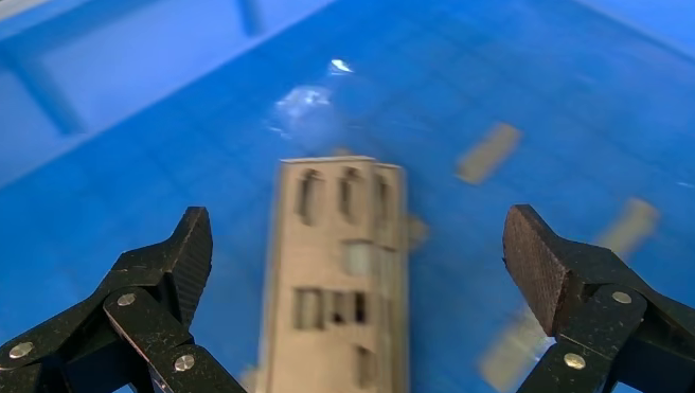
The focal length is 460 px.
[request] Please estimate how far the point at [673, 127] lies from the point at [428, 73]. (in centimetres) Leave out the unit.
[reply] 16.5
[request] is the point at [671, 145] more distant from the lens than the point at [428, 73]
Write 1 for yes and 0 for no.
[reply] 0
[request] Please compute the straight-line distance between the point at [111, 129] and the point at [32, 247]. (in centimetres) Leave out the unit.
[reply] 9.9
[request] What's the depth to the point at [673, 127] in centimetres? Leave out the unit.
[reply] 31.0
